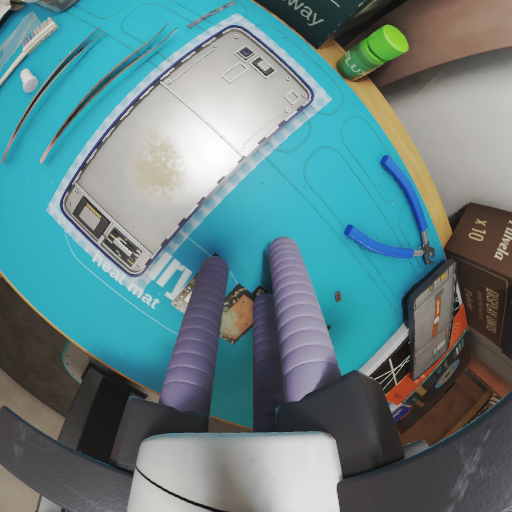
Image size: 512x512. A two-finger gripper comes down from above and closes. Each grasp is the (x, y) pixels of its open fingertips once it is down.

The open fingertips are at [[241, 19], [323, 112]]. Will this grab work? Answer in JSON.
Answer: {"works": false, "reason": "slips"}

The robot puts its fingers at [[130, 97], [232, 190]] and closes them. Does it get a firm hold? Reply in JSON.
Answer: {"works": true}

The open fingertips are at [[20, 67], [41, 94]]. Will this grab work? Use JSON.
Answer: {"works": false, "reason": "blocked"}

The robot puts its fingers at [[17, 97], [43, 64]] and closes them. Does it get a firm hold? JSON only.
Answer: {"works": true}

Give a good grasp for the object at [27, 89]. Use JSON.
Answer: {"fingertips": [[16, 99], [43, 62]]}

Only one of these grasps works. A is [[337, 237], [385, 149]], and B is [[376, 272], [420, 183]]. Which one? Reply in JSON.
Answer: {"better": "B", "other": "off_balance"}

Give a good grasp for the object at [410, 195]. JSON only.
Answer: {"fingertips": [[383, 269], [422, 191]]}

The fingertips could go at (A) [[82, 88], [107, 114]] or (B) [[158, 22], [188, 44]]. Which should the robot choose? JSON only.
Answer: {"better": "A", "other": "off_balance"}

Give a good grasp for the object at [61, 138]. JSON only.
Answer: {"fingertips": [[90, 81], [114, 105]]}

